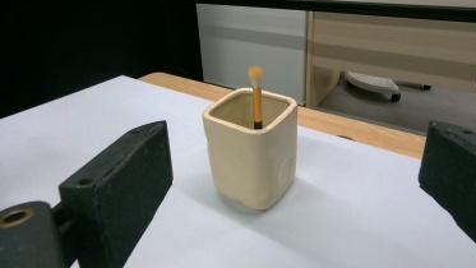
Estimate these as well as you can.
How wide is the cream square cup located at (253, 155) where the fingers would close on it?
A) 94 millimeters B) 385 millimeters C) 190 millimeters D) 46 millimeters
Answer: A) 94 millimeters
